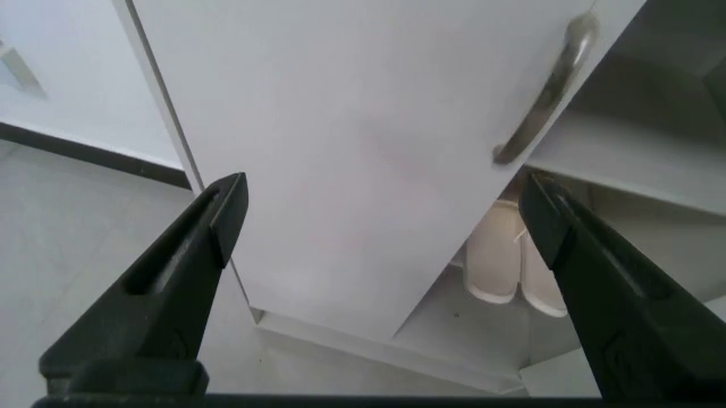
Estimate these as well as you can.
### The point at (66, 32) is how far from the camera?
roughly 21.5 inches

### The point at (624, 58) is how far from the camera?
roughly 18.2 inches

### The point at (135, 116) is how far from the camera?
roughly 25.0 inches

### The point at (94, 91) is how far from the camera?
roughly 24.1 inches

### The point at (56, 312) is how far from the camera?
roughly 31.0 inches

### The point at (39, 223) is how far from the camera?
roughly 35.8 inches

